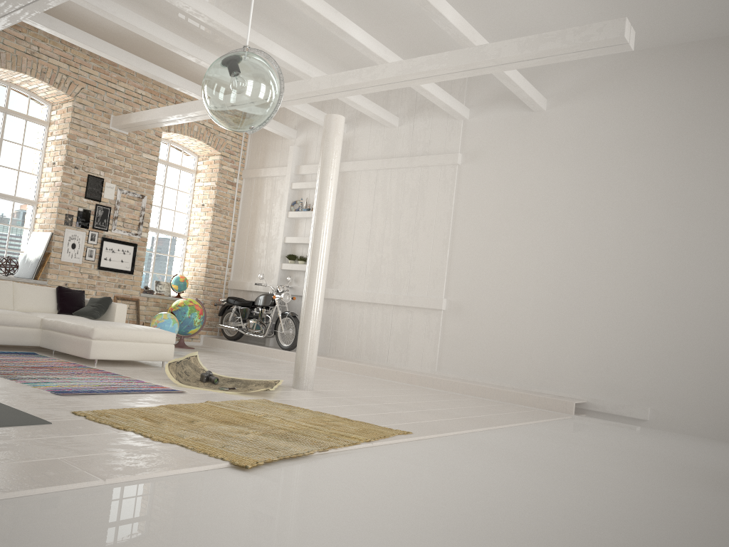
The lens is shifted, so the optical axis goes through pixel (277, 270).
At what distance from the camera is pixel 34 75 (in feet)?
30.9

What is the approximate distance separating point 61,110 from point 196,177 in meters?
3.22

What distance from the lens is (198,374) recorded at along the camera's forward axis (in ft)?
22.7

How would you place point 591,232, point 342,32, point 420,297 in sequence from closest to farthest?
point 342,32, point 591,232, point 420,297

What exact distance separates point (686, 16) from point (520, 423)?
5.10m

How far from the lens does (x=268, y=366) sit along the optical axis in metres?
9.41

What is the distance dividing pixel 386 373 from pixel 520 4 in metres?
5.22

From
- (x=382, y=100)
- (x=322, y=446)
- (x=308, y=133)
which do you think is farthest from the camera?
(x=308, y=133)

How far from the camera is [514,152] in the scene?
30.2 feet

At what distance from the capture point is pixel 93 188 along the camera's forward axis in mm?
10227

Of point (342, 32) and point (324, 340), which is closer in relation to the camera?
point (342, 32)

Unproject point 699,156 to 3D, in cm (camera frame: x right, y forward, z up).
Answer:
(511, 768, 138)

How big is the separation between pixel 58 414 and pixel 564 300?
6882 millimetres

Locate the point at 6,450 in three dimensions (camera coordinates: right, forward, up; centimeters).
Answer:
(-130, 303, -86)

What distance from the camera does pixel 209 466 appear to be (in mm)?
3224

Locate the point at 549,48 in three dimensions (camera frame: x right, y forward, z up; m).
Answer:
(2.49, 5.79, 2.03)

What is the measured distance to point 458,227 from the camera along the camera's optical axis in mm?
9615

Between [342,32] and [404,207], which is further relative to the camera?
[404,207]

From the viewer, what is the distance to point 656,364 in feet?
25.2

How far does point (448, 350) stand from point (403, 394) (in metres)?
2.02

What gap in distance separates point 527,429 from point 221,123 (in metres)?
4.32

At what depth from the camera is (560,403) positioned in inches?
307

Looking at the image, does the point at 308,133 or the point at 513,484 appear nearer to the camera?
the point at 513,484
